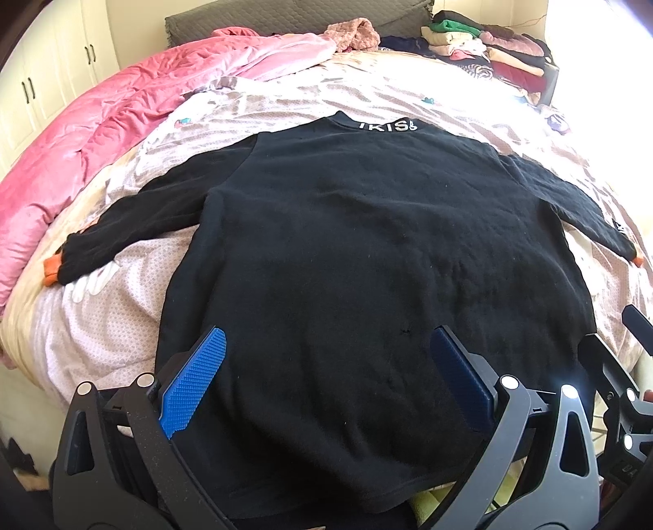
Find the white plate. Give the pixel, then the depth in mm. I don't see the white plate anywhere in the frame.
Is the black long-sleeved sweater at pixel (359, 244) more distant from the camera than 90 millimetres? Yes.
